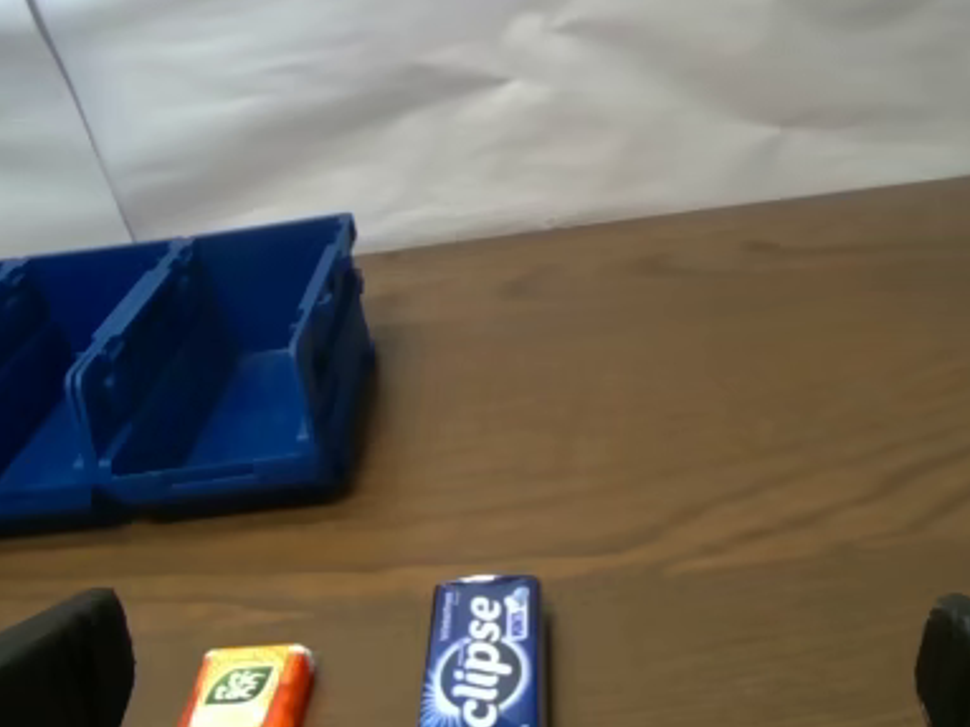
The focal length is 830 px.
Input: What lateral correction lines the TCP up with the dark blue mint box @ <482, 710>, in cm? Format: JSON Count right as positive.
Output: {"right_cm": -1.8}
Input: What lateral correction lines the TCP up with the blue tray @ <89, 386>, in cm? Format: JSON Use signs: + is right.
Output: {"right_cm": -19.5}
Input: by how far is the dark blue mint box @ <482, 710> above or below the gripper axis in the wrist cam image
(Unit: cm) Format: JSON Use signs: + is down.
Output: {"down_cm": 14.9}
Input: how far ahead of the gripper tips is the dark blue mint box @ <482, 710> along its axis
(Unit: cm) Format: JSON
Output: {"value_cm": 9.8}
